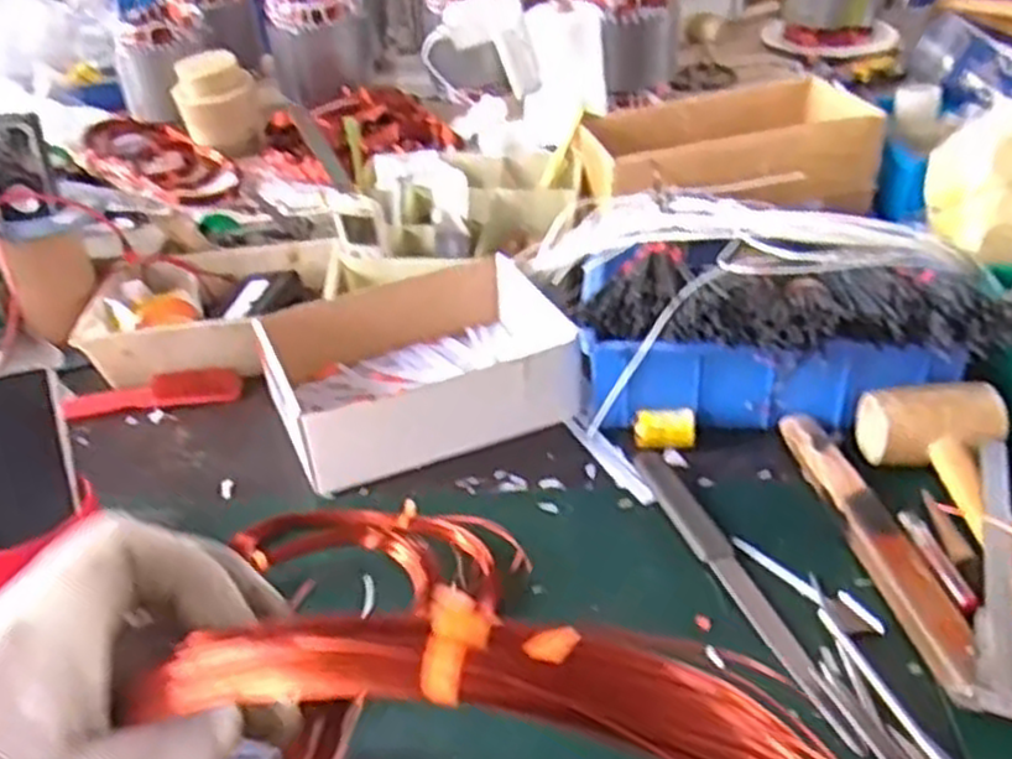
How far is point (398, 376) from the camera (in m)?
0.758
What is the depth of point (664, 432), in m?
0.717
